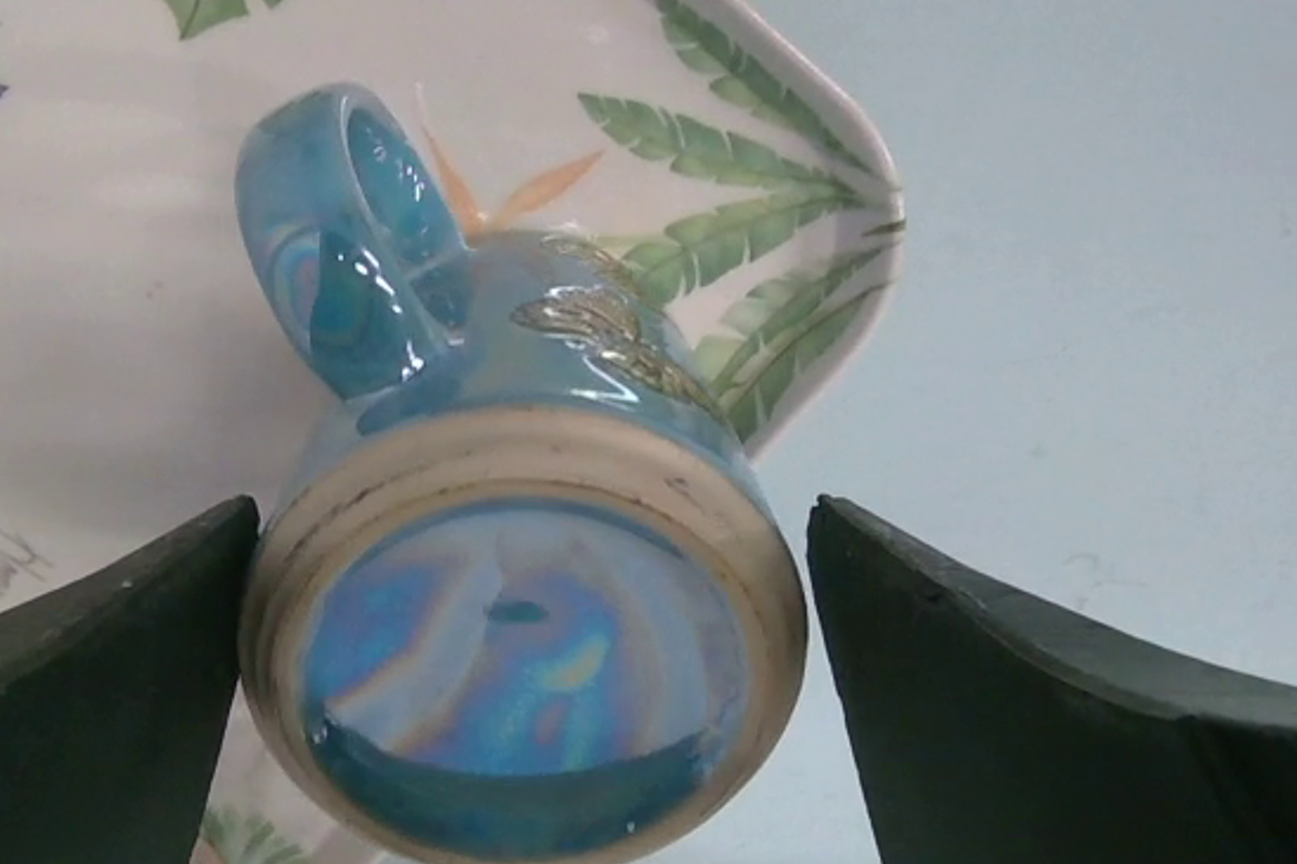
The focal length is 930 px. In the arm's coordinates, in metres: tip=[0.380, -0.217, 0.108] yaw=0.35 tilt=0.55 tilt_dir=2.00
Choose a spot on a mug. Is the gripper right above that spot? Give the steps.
Mug: pixel (526, 621)
Spot straight below the gripper: (536, 518)
Error right in the picture ≈ 0.000 m
Error up in the picture ≈ 0.001 m
Picture right, in the arm's axes = (cos(yaw), sin(yaw)) = (cos(0.35), sin(0.35)) = (0.939, 0.343)
Picture up, in the arm's axes = (-sin(yaw), cos(yaw)) = (-0.343, 0.939)
Move = error right × picture right + error up × picture up = 0.000 × (0.939, 0.343) + 0.001 × (-0.343, 0.939) = (0.000, 0.001) m
Target = tip + move = (0.380, -0.217) + (0.000, 0.001) = (0.380, -0.216) m
Distance to move = √(0.000² + 0.001²) = 0.001 m
Lined up (within 0.02 m)? 0.001 < 0.02, so yes
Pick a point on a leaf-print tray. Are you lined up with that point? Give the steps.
Leaf-print tray: pixel (48, 29)
Spot straight below the gripper: (536, 518)
Error right in the picture ≈ -0.115 m
Error up in the picture ≈ 0.080 m
Picture right, in the arm's axes = (cos(yaw), sin(yaw)) = (cos(0.35), sin(0.35)) = (0.939, 0.343)
Picture up, in the arm's axes = (-sin(yaw), cos(yaw)) = (-0.343, 0.939)
Move = error right × picture right + error up × picture up = -0.115 × (0.939, 0.343) + 0.080 × (-0.343, 0.939) = (-0.135, 0.036) m
Target = tip + move = (0.380, -0.217) + (-0.135, 0.036) = (0.245, -0.181) m
Distance to move = √((-0.135)² + 0.036²) = 0.140 m
Lined up (within 0.02 m)? 0.140 ≥ 0.02, so no
